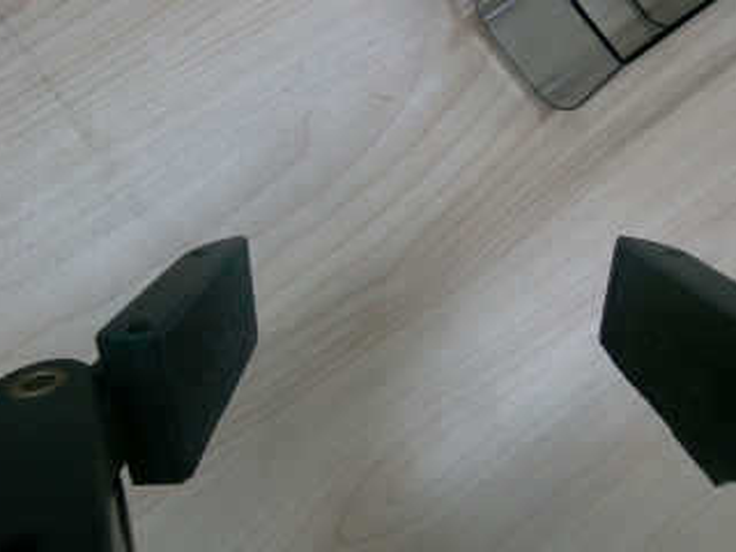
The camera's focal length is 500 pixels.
Seen from the camera, the spot at pixel 624,302 lies at a depth of 0.100 m.
The picture puts the spot at pixel 224,502 at a depth of 0.161 m.
The camera's distance to the spot at pixel 502,530 comes out to 0.166 m.
From the viewpoint of this photo, the spot at pixel 468,320 is 0.174 m away.
The picture puts the spot at pixel 691,477 at a depth of 0.173 m.
In camera coordinates, the spot at pixel 714,100 has a depth of 0.192 m.
The spot at pixel 520,116 is at a depth of 0.184 m.
